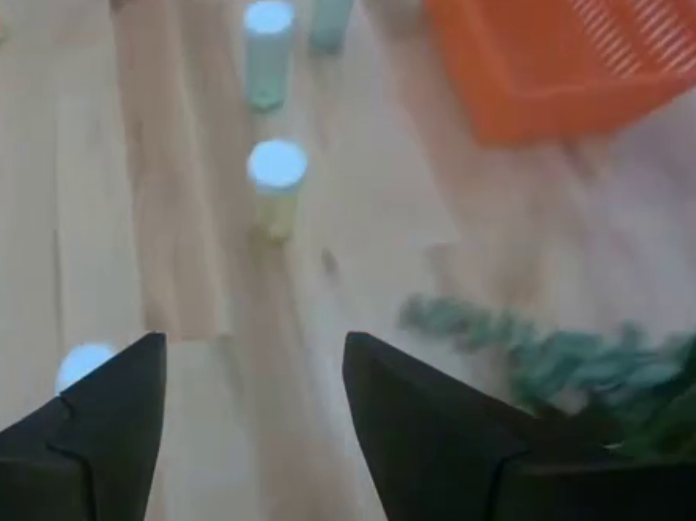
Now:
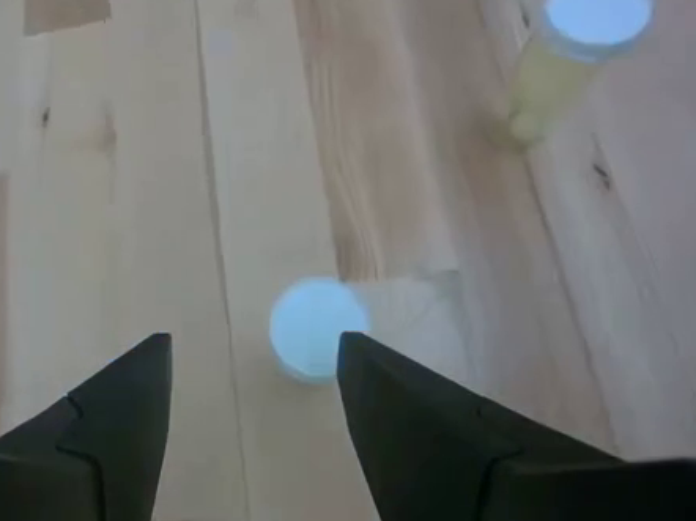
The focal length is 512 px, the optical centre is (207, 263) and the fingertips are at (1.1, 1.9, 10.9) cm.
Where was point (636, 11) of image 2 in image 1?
[296, 164]
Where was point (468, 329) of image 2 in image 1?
[235, 379]
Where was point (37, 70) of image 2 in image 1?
out of view
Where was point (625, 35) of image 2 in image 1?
[291, 180]
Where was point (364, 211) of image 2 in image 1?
[168, 292]
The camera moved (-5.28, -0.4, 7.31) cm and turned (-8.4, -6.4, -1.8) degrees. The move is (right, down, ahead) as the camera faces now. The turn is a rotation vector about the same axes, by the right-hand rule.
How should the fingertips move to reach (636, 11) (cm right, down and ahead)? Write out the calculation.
In image 1: (296, 164)
Lens distortion: small
Corrected for the turn = (296, 164) rotated by (8.4, 6.4, 1.8) degrees = (366, 83)
Disparity in x = 366 - 636 = -270 px
Pixels from centre = 366 - 207 = 159 px
Depth = (focal length × move right - pixels from centre × move ahead) / disparity = (512 × (-5.28) - 159 × 7.31) / (-270) = (-2703.36 - 1162.29) / (-270) = -3865.65 / (-270) = 14.3 cm
Right of the camera = (x - centre x) × depth / focal length = (636 - 207) × 14.3 / 512 = 12.0 cm
Down from the camera = (y - centre y) × depth / focal length = (11 - 263) × 14.3 / 512 = -7.0 cm
From the fingertips = (right, down, depth) - fingertips = (12.0, -7.0, 14.3) - (1.1, 1.9, 10.9) = (10.9, -8.9, 3.4) cm
Is that point where the fingertips would close? no
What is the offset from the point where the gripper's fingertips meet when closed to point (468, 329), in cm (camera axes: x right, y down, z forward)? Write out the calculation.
In image 1: (235, 379)
Lens distortion: small
Corrected for the turn = (235, 379) rotated by (8.4, 6.4, 1.8) degrees = (289, 305)
Disparity in x = 289 - 468 = -179 px
Pixels from centre = 289 - 207 = 82 px
Depth = (focal length × move right - pixels from centre × move ahead) / disparity = (512 × (-5.28) - 82 × 7.31) / (-179) = (-2703.36 - 599.42) / (-179) = -3302.78 / (-179) = 18.5 cm
Right of the camera = (x - centre x) × depth / focal length = (468 - 207) × 18.5 / 512 = 9.4 cm
Down from the camera = (y - centre y) × depth / focal length = (329 - 263) × 18.5 / 512 = 2.4 cm
From the fingertips = (right, down, depth) - fingertips = (9.4, 2.4, 18.5) - (1.1, 1.9, 10.9) = (8.3, 0.5, 7.6) cm
Is that point where the fingertips would close? no
